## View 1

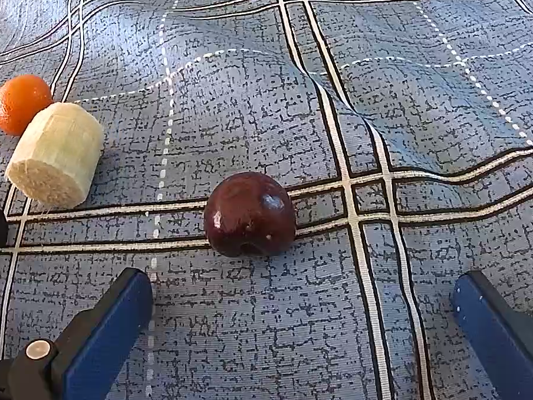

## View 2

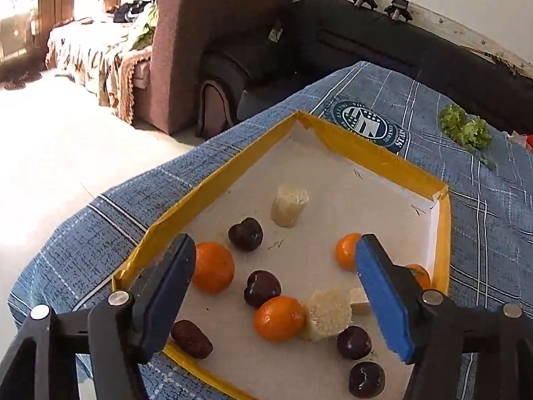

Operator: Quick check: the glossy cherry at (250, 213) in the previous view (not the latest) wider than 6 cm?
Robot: No.
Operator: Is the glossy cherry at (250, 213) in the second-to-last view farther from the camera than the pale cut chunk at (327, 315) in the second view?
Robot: No.
